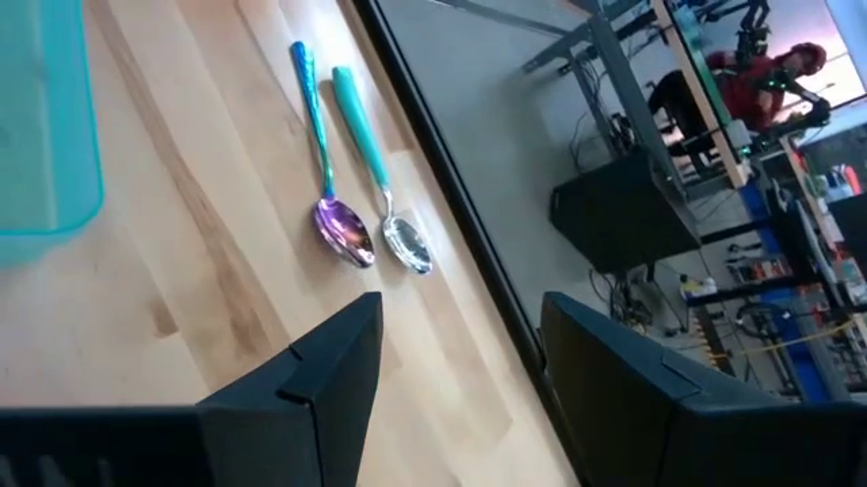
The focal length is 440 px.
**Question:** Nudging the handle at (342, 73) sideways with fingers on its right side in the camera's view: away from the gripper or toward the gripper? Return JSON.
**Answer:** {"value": "away from the gripper"}

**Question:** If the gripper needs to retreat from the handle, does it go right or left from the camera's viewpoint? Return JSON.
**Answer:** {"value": "right"}

